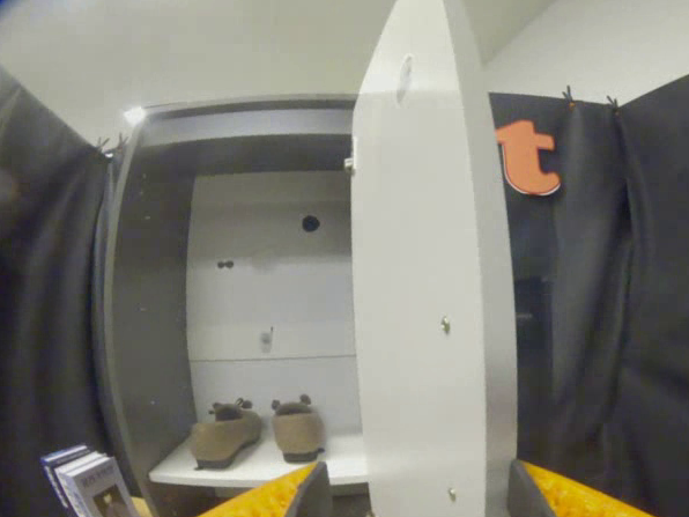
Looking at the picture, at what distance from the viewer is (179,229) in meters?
0.73

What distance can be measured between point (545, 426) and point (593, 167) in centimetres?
85.3

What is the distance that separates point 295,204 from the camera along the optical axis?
32.68 inches

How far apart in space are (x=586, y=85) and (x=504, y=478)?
164.9cm

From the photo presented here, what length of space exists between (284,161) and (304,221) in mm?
157

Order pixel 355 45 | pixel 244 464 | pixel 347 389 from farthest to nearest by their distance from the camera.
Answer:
pixel 355 45, pixel 347 389, pixel 244 464

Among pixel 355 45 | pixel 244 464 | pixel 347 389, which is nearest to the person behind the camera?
pixel 244 464

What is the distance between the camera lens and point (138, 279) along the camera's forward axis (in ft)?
1.75

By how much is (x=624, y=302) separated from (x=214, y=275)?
1.02 meters

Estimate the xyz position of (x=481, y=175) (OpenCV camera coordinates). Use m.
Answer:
(0.053, -0.040, 0.142)

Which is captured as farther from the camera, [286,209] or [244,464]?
[286,209]

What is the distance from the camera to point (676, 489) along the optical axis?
1.490ft

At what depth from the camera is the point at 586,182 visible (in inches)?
35.01

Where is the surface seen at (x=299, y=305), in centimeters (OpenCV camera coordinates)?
(-9.3, 10.8, 77.2)

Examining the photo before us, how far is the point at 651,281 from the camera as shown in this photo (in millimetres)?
754

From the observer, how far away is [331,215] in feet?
2.72

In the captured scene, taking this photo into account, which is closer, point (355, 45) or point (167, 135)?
point (167, 135)

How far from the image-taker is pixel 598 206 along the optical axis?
0.87 meters

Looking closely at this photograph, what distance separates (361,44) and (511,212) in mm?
1577

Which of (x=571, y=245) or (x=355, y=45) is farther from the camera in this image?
(x=355, y=45)

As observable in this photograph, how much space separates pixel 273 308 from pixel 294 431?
1.039 ft

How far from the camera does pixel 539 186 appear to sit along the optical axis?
0.92 meters

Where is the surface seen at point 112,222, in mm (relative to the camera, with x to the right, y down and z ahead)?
(-331, -72, 462)
